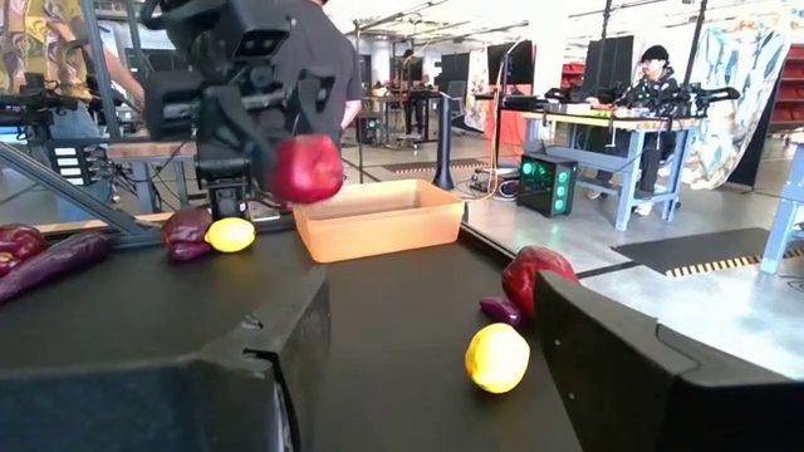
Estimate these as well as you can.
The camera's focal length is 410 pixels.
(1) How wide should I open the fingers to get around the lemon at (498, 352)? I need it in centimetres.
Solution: 4.9 cm
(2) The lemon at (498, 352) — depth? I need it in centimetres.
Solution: 33.9 cm
